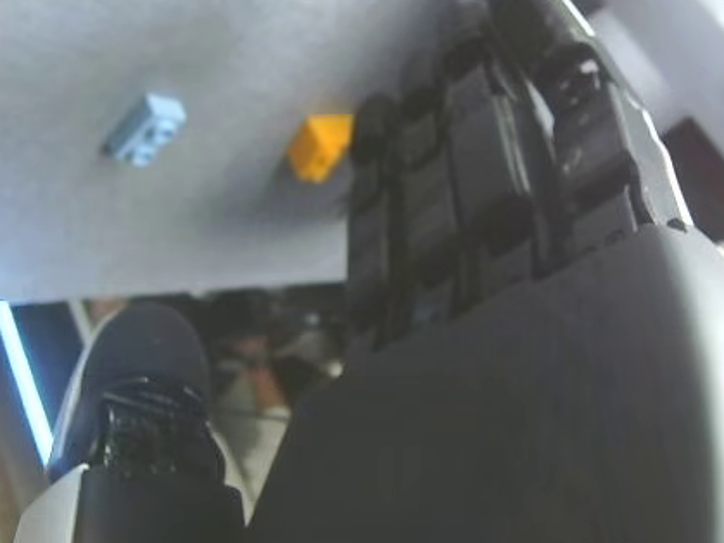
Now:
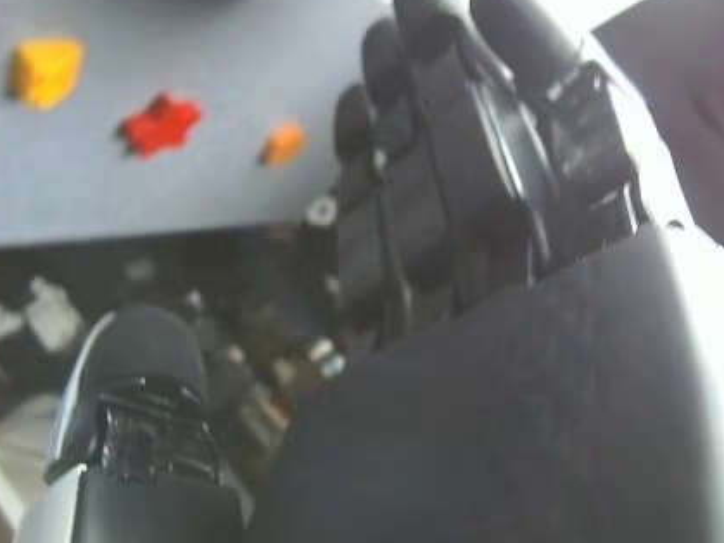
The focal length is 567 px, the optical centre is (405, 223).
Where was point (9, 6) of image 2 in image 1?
[316, 84]
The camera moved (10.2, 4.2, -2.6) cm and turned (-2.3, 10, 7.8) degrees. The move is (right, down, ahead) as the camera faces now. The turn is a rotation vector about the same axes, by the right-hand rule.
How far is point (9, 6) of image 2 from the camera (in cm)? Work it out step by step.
Same point in image 1: (316, 84)
Lens distortion: small
Without the rotation = (316, 84) rotated by (2.3, -10, -7.8) degrees = (188, 74)
Disparity in x = 188 - 9 = 179 px
Pixels from centre = 188 - 405 = -217 px
Depth = (focal length · move right - pixels from centre · move ahead) / disparity = (567 · 10.2 - (-217) · (-2.6)) / 179 = (5783.4 - 564.2) / 179 = 5219.2 / 179 = 29.2 cm
